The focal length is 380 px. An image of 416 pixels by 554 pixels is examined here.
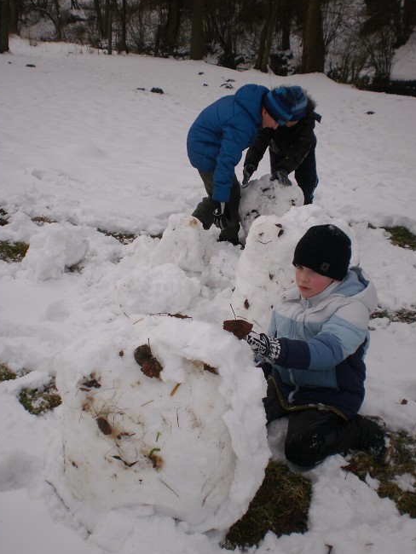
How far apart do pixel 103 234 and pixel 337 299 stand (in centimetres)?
250

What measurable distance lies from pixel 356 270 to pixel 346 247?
0.24 metres

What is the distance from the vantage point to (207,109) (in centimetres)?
360

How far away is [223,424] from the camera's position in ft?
4.53

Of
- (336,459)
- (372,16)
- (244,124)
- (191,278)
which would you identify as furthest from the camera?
(372,16)

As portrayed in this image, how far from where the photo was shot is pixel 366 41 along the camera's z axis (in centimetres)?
1838

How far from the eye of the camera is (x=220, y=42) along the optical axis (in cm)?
2196

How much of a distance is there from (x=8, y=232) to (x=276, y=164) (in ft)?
9.25

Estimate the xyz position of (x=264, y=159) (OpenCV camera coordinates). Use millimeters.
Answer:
(1012, -2087, 6783)

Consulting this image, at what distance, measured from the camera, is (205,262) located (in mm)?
3188

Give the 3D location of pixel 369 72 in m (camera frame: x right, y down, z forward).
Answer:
(7.25, -9.16, 17.02)

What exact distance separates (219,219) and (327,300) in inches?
77.7

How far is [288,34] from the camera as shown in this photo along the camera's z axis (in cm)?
2057

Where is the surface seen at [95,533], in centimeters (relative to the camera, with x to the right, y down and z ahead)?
(-41, 95, 142)

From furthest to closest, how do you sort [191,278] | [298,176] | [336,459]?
[298,176]
[191,278]
[336,459]

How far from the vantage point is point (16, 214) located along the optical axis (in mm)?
3705

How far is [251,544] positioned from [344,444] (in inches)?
26.8

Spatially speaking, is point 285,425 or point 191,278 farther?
point 191,278

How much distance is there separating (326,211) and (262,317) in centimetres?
276

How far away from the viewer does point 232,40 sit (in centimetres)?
2152

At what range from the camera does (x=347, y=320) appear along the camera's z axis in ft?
6.08

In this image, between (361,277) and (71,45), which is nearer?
(361,277)

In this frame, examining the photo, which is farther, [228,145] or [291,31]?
[291,31]
